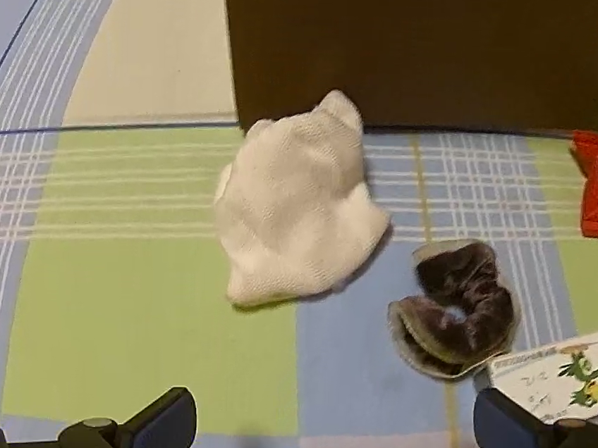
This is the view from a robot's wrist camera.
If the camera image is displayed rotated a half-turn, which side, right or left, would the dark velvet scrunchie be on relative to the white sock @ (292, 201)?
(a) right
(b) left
b
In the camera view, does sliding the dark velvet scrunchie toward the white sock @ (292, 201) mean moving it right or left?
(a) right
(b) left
b
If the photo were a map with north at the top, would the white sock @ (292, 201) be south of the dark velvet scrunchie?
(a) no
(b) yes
a
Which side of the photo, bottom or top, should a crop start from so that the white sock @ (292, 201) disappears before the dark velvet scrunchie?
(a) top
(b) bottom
a
